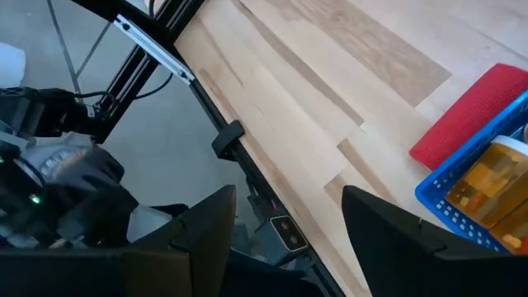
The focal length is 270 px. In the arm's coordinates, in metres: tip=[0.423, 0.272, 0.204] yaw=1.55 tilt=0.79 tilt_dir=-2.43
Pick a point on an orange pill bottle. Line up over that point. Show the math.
Orange pill bottle: pixel (488, 179)
Where the gripper would land: (387, 202)
Offset right in the image ≈ 0.086 m
Offset up in the image ≈ 0.020 m
Image right, in the arm's axes = (cos(yaw), sin(yaw)) = (cos(1.55), sin(1.55)) = (0.021, 1.000)
Image up, in the arm's axes = (-sin(yaw), cos(yaw)) = (-1.000, 0.021)
Move = offset right × image right + offset up × image up = 0.086 × (0.021, 1.000) + 0.020 × (-1.000, 0.021) = (-0.018, 0.086) m
New position = tip + move = (0.423, 0.272) + (-0.018, 0.086) = (0.405, 0.358) m
Distance to move = √((-0.018)² + 0.086²) = 0.088 m
Already lined up (within 0.02 m)? 0.088 ≥ 0.02, so no
